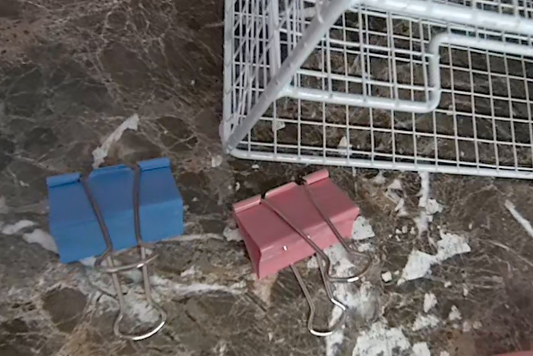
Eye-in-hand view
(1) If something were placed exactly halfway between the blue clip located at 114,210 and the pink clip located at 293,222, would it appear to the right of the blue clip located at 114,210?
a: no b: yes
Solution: b
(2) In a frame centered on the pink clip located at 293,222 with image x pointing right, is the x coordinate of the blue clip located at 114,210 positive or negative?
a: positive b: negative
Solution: b
